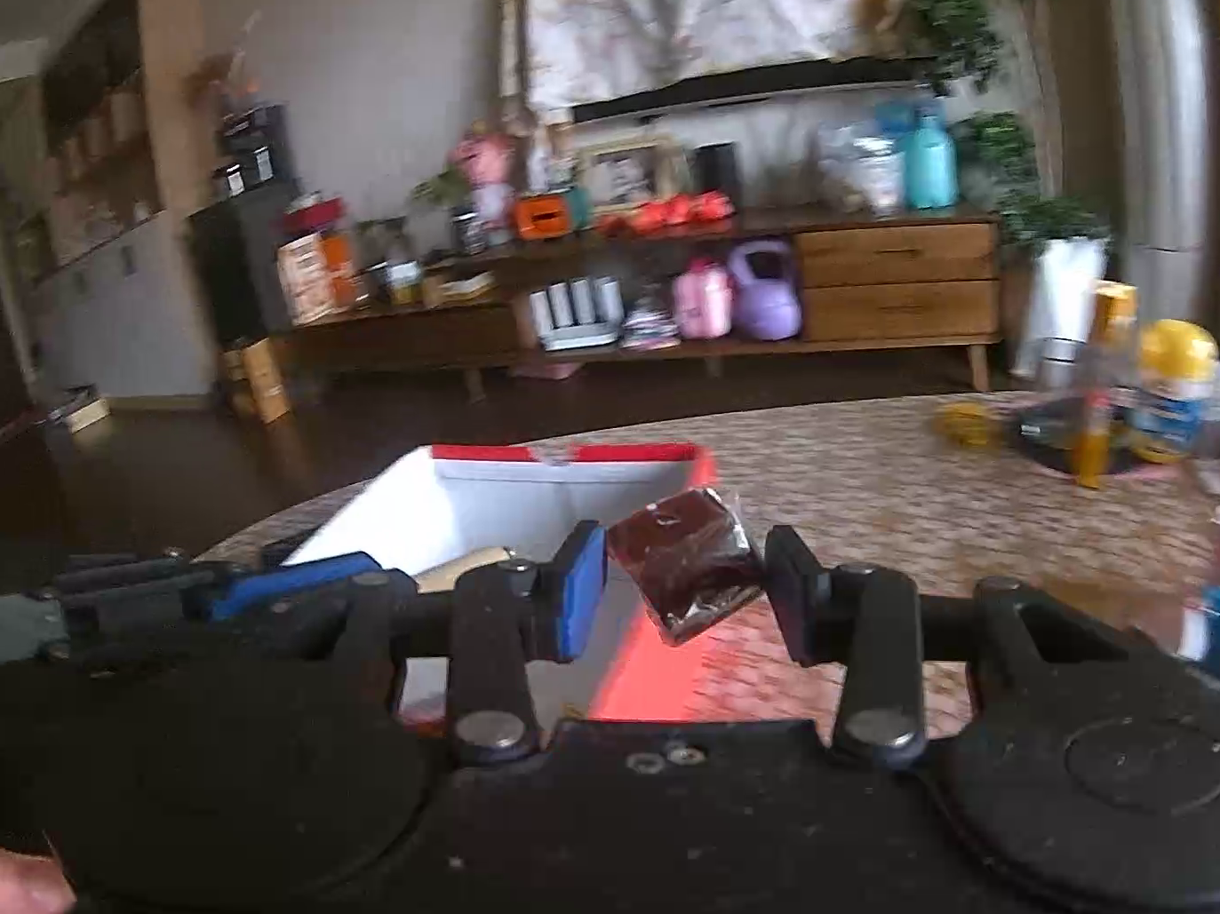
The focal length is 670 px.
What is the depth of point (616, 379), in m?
2.022
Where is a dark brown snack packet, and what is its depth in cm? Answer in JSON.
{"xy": [689, 561], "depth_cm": 12.8}
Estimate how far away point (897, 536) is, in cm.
43.3
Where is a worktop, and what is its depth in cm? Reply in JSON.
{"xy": [880, 489], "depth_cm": 48.9}
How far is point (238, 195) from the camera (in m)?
2.039
